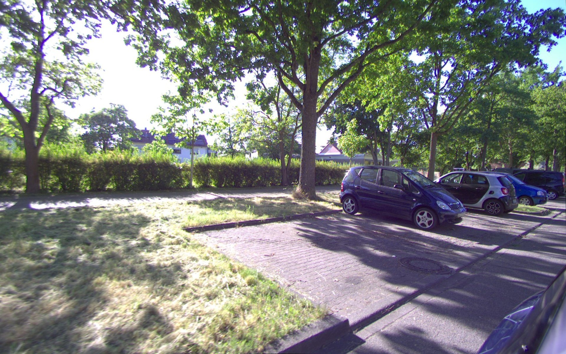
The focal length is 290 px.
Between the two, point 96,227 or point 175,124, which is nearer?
point 96,227

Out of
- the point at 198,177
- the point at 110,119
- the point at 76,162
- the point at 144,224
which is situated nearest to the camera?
the point at 144,224

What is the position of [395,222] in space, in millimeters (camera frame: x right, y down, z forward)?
(3297, 1338, 8279)

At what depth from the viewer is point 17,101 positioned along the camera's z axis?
11.9 meters

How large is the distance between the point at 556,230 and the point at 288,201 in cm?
783

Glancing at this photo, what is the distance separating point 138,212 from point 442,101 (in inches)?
651

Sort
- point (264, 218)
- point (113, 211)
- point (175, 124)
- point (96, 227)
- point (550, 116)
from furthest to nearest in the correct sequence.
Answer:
point (550, 116), point (175, 124), point (113, 211), point (264, 218), point (96, 227)

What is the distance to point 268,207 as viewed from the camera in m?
9.50

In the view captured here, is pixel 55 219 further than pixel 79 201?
No

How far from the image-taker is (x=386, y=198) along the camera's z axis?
28.1 feet

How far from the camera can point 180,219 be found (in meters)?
6.97

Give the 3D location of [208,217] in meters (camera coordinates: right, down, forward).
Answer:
(-1.73, 1.04, 7.18)

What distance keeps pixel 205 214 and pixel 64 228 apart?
120 inches

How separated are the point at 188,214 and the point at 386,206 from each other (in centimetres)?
554

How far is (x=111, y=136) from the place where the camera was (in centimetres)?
5281

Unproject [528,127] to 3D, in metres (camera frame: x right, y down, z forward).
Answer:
(24.85, -4.40, 29.18)

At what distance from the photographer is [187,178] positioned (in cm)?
1674

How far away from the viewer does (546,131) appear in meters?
27.7

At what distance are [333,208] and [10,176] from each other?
12.9 metres

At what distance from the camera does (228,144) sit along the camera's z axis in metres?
59.8

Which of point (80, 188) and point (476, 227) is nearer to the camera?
point (476, 227)

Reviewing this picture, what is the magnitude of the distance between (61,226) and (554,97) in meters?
37.1

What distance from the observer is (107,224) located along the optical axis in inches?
251
